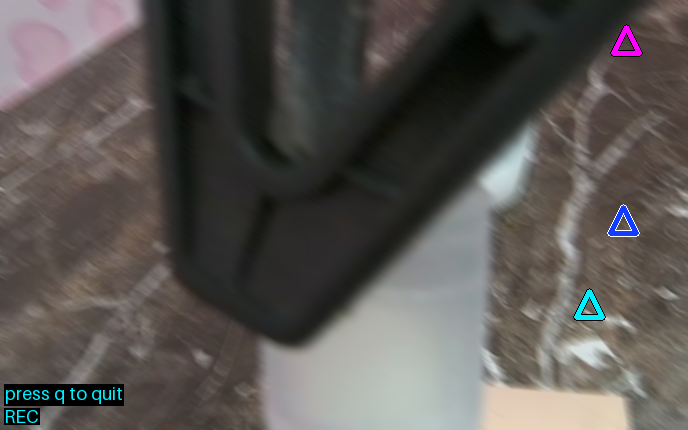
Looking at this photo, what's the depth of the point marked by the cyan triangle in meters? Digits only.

0.278

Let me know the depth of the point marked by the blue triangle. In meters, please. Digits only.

0.309

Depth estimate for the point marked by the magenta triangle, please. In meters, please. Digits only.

0.426

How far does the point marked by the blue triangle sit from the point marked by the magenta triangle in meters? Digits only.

0.193

